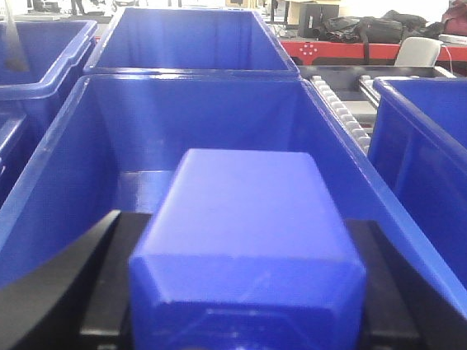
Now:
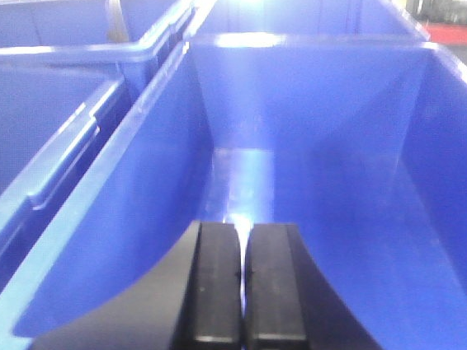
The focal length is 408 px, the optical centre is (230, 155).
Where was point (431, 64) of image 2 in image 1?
[299, 95]
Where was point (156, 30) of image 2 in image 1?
[56, 66]
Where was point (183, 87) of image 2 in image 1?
[87, 120]
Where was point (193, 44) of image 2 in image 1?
[93, 79]
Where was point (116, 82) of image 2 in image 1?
[19, 120]
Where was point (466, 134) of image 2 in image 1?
[323, 153]
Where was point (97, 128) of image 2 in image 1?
[3, 167]
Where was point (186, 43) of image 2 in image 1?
[87, 79]
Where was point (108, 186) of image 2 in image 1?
[18, 224]
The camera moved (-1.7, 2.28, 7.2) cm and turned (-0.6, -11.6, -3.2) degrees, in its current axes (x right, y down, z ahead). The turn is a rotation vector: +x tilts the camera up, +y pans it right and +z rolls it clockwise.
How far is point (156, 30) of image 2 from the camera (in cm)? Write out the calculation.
In image 1: (56, 66)
Lens distortion: small
Without the rotation = (56, 66) rotated by (0.6, 11.6, 3.2) degrees = (152, 60)
Shift in y = 60 - 30 = 30 px
Pixels from centre = 60 - 155 = -95 px
Depth = (focal length × move down - pixels from centre × move ahead) / shift = (408 × 2.28 - (-95) × 7.2) / 30 = (930.24 - (-684)) / 30 = 1614.24 / 30 = 53.8 cm
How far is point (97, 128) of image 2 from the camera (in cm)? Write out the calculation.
In image 1: (3, 167)
Lens distortion: small
Without the rotation = (3, 167) rotated by (0.6, 11.6, 3.2) degrees = (101, 152)
Shift in y = 152 - 128 = 24 px
Pixels from centre = 152 - 155 = -3 px
Depth = (focal length × move down - pixels from centre × move ahead) / shift = (408 × 2.28 - (-3) × 7.2) / 24 = (930.24 - (-21.6)) / 24 = 951.84 / 24 = 39.7 cm
